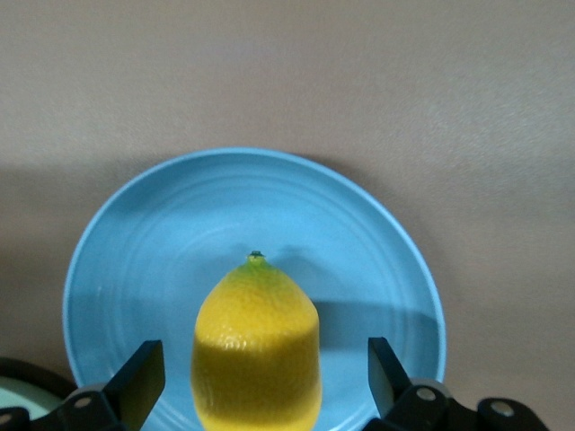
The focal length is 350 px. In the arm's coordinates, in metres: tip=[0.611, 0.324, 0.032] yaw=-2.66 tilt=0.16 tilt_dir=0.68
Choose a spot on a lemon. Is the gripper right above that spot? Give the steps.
Lemon: pixel (256, 347)
Spot straight below the gripper: (266, 343)
Offset right in the image ≈ 0.002 m
Offset up in the image ≈ 0.012 m
Image right, in the arm's axes = (cos(yaw), sin(yaw)) = (cos(-2.66), sin(-2.66)) = (-0.886, -0.463)
Image up, in the arm's axes = (-sin(yaw), cos(yaw)) = (0.463, -0.886)
Move = offset right · image right + offset up · image up = 0.002 · (-0.886, -0.463) + 0.012 · (0.463, -0.886) = (0.004, -0.012) m
New position = tip + move = (0.611, 0.324) + (0.004, -0.012) = (0.615, 0.312) m
Distance to move = √(0.004² + (-0.012)²) = 0.013 m
Lined up (within 0.02 m)? 0.013 < 0.02, so yes
